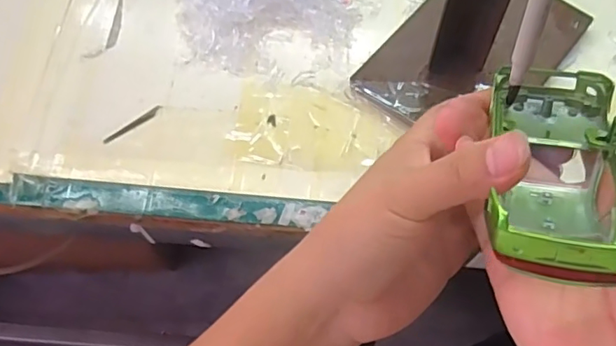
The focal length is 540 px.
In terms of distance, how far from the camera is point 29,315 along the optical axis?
111.7 cm

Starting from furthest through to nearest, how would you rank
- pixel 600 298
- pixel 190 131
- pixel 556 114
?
pixel 190 131 > pixel 556 114 > pixel 600 298

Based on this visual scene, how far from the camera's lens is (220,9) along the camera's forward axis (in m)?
0.379

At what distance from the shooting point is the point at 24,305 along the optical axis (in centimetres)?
111.6

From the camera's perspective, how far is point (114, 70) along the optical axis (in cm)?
37.0

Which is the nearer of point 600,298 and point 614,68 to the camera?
point 600,298

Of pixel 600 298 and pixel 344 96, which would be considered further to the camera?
pixel 344 96

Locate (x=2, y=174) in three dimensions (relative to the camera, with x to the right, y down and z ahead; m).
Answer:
(-0.180, 0.002, 0.339)

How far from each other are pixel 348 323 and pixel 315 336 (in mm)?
15

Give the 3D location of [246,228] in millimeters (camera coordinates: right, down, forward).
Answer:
(-36, 34, 327)

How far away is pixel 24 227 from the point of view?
0.929 m

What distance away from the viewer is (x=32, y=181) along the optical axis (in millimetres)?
339

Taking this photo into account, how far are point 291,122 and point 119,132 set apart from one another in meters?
0.106

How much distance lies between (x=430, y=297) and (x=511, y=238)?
0.301 ft

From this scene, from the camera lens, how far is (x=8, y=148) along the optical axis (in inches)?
13.64

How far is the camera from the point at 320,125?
35.2 cm

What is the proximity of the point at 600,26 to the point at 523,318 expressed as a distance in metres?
0.270

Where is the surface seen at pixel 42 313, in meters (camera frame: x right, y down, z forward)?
(-0.528, 0.284, 1.120)

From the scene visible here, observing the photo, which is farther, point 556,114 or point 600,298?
point 556,114

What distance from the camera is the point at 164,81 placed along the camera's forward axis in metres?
0.365

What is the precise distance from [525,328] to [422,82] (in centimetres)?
19.2

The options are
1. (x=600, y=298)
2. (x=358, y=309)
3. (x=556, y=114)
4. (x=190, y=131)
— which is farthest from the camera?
(x=190, y=131)

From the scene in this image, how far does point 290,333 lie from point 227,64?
208mm
